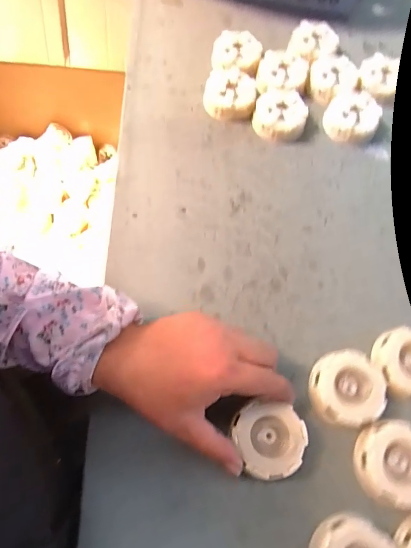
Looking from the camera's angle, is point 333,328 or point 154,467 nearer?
point 154,467

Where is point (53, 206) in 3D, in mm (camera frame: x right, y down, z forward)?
(-385, -171, 973)

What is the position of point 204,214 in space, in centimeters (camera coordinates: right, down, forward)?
(-0.1, -6.5, 41.8)

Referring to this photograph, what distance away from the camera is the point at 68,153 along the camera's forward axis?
106.7cm

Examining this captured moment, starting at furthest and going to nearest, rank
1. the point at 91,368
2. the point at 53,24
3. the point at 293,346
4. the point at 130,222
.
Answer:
the point at 53,24, the point at 130,222, the point at 293,346, the point at 91,368

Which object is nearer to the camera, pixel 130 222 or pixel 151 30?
pixel 130 222

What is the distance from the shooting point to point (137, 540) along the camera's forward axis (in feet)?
0.971

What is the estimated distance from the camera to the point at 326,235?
1.357 ft

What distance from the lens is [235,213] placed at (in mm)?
419

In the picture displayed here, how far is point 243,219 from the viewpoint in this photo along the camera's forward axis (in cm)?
41.7

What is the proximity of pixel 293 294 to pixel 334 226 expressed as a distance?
0.094 metres

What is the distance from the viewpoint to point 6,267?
30.9cm

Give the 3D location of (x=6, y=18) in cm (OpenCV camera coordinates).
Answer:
(-54.3, -69.8, 105.0)

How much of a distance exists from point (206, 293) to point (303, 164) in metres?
0.194

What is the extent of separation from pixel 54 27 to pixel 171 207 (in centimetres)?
96.8

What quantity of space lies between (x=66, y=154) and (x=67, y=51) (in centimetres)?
25.1

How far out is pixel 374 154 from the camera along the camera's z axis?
46.8 centimetres

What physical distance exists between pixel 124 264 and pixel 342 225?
0.236m

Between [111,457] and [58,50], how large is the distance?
1237 mm

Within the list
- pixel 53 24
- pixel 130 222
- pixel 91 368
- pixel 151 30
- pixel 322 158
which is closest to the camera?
pixel 91 368

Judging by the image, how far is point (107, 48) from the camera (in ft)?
3.017

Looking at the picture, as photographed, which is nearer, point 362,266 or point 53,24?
point 362,266

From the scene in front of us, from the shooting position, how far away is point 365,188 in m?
0.435
